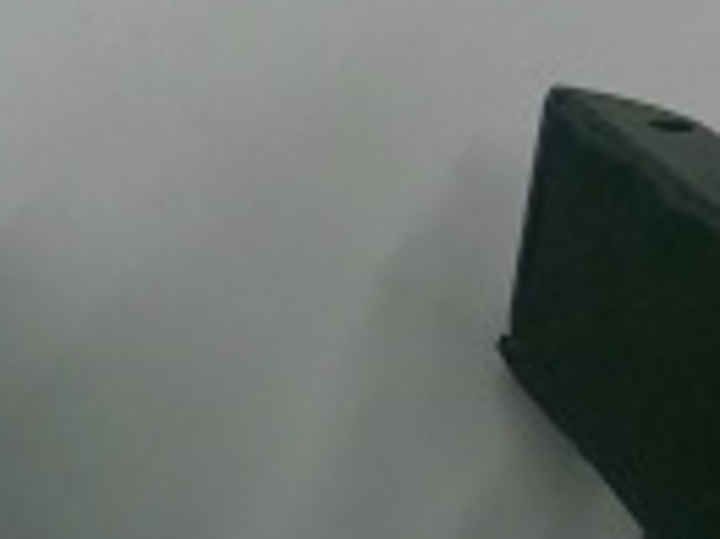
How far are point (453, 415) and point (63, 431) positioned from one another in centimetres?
3.4

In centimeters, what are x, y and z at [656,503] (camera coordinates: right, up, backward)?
(1.9, -1.6, -8.8)

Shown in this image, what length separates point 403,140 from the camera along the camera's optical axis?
12.0 cm

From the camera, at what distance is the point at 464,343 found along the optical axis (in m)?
0.112

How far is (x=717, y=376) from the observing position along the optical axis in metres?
0.081

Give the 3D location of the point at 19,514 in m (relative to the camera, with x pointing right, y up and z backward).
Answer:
(-0.029, -0.021, -0.101)

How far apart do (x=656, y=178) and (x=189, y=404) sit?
0.044 m

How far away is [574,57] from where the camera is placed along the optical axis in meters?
0.126

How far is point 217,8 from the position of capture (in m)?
0.125

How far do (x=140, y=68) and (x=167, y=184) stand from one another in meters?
0.014

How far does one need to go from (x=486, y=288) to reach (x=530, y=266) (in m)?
0.011

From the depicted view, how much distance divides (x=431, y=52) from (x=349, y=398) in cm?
3.8

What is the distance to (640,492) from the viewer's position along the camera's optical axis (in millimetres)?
90

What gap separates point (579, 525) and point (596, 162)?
0.032 m

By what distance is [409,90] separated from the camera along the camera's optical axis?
0.123 metres

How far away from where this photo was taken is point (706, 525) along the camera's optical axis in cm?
8.4

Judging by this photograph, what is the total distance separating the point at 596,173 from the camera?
93 mm

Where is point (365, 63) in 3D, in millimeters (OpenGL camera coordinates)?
(0, 21, -124)
